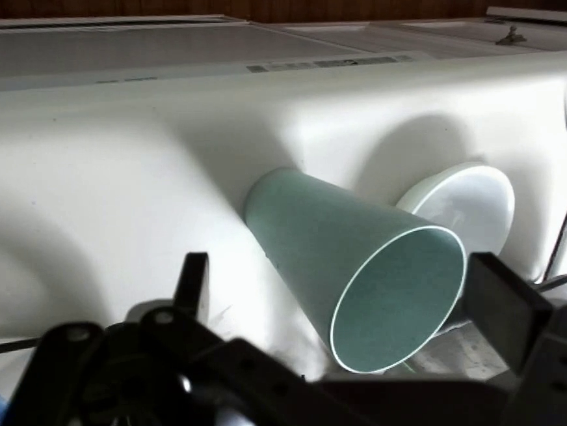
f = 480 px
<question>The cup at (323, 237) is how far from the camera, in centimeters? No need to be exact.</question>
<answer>The camera is 25 centimeters from the cup at (323, 237).</answer>
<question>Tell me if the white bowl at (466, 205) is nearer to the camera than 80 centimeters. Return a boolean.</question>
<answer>True</answer>
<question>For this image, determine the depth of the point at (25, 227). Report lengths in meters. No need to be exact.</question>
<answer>The point at (25, 227) sits about 0.26 meters away.</answer>
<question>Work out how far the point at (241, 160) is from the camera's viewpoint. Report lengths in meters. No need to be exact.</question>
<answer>Maybe 0.32 meters.</answer>
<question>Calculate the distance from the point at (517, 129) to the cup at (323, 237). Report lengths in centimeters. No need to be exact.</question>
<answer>The distance is about 30 centimeters.</answer>
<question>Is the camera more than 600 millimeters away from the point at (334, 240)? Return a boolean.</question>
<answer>False</answer>
